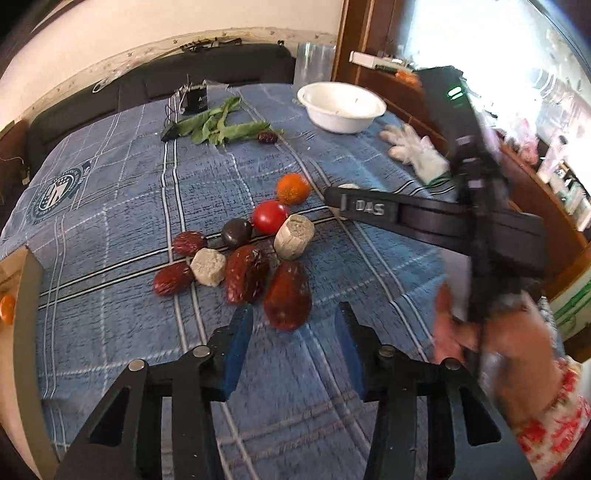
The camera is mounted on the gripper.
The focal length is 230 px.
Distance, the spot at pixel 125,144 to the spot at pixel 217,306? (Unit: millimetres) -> About 356mm.
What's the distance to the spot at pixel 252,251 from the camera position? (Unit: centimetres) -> The depth is 15.4cm.
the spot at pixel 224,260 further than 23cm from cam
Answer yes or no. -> No
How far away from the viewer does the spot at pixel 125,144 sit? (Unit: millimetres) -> Looks like 286mm.
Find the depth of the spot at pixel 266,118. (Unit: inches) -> 13.9in, roughly.
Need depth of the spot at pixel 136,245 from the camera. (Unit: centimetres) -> About 17.2cm.
